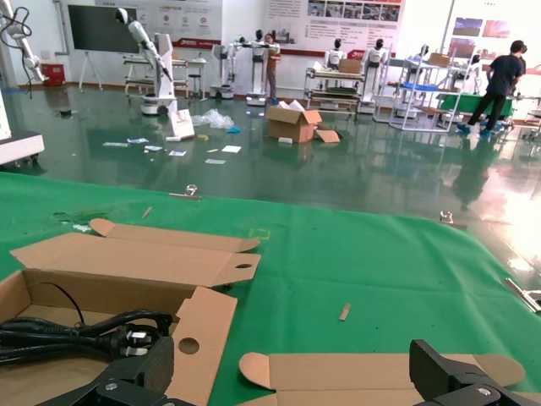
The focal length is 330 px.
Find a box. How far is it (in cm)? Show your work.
Pixel: (288, 123)
Opposite edges: (269, 122), (314, 127)
Span in the image = sqrt((314 - 269)^2 + (127 - 122)^2) = 45 px
Physical span: about 57.0 cm
Depth = focal length * physical span / span in the image = 330 * 57.0 / 45 = 418.0 cm
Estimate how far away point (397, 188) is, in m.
3.02
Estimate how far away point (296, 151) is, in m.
3.75
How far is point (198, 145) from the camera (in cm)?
369.7
